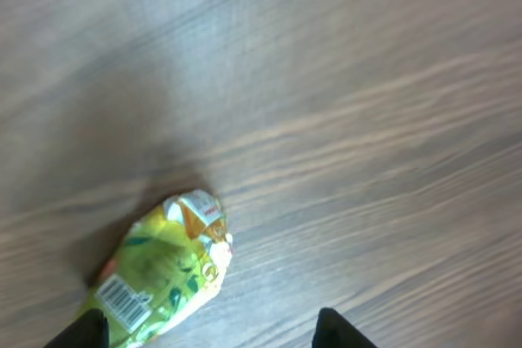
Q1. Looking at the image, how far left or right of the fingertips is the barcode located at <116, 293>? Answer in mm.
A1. Left: 59 mm.

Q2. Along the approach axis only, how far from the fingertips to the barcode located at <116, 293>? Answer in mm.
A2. About 135 mm.

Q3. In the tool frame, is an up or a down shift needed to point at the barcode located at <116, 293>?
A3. Down.

